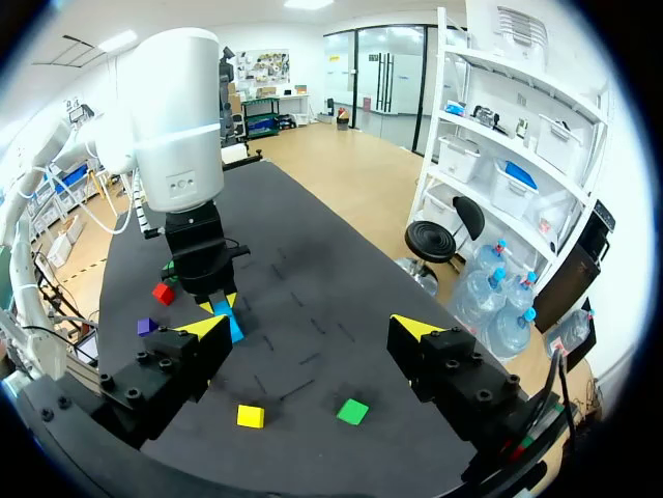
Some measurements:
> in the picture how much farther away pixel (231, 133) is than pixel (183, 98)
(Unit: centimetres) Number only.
213.5
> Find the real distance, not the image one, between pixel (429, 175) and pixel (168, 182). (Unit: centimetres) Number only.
164.4
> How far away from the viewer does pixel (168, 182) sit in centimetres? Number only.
16.7
